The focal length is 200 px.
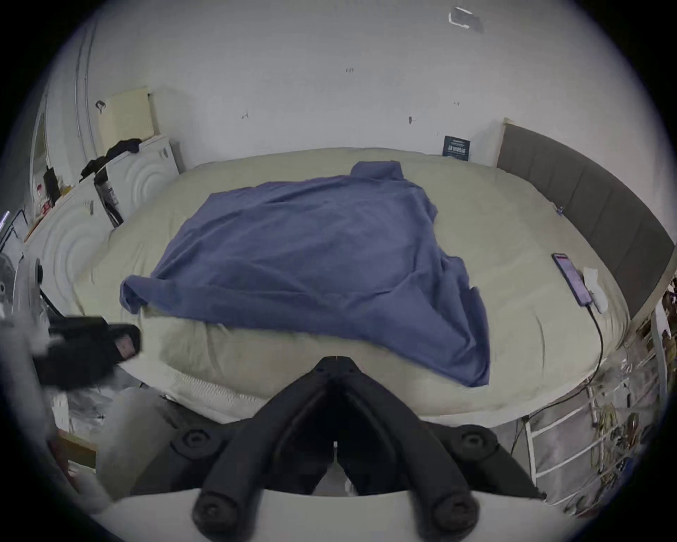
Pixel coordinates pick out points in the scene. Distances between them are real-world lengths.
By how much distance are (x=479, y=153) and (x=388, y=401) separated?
4.748ft

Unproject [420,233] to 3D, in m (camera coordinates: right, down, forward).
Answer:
(0.152, -0.071, 0.348)

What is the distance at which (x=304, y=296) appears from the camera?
10.22 inches

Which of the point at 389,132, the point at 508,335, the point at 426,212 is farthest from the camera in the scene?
the point at 389,132

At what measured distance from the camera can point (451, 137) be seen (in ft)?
2.93

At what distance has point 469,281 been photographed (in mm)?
284

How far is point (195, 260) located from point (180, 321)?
0.447 feet

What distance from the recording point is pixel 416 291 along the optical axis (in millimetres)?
263

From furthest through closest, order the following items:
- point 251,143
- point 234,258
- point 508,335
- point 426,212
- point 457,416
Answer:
1. point 251,143
2. point 426,212
3. point 234,258
4. point 508,335
5. point 457,416

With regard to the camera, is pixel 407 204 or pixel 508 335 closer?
pixel 508 335

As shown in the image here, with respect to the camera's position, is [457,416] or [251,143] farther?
[251,143]

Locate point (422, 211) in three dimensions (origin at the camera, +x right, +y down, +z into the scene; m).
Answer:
(0.173, -0.124, 0.379)

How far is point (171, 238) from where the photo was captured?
1.319 ft

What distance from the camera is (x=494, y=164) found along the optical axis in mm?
930

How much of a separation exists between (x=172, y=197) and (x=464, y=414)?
111.0 cm

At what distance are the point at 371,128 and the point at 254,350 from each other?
1.19 metres

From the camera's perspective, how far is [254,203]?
0.46 metres

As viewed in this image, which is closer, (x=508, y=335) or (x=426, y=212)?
(x=508, y=335)

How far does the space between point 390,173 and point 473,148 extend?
914 millimetres

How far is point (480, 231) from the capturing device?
37.9cm

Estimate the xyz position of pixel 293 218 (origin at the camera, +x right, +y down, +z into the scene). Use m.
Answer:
(-0.095, -0.110, 0.402)

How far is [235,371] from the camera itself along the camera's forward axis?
20.0cm
